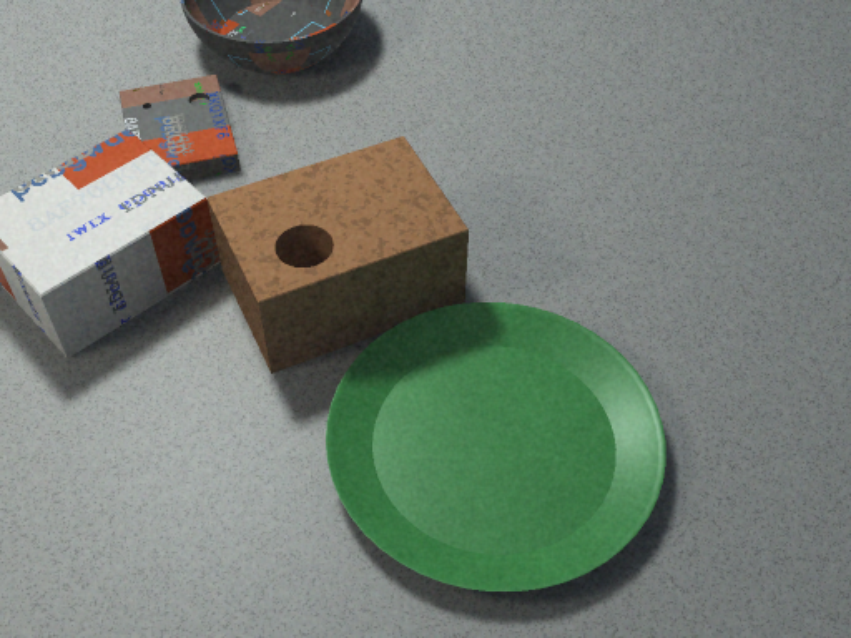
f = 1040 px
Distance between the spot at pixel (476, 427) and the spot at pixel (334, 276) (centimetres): 9 cm
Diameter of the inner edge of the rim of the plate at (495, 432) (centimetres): 14 cm
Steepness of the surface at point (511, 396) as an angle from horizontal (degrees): 0 deg
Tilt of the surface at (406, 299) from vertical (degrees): 0 deg
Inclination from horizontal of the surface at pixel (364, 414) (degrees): 23 deg
